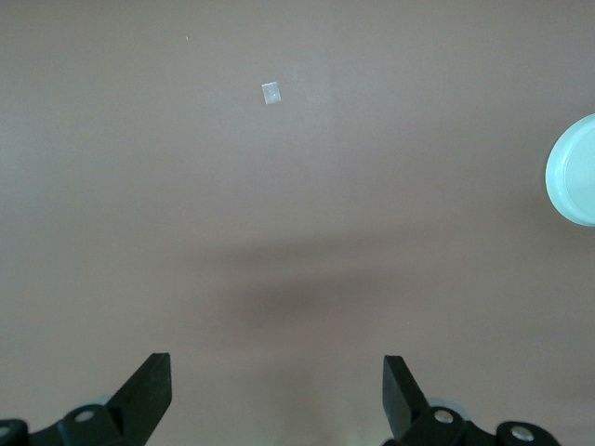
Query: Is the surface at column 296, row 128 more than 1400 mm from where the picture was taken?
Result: Nope
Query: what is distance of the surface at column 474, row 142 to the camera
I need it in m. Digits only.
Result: 0.562
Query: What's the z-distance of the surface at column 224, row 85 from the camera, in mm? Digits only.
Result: 550
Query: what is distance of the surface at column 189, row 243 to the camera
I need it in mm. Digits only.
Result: 597
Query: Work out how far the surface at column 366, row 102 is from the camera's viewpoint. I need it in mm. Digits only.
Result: 552
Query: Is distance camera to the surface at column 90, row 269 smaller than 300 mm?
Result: Nope
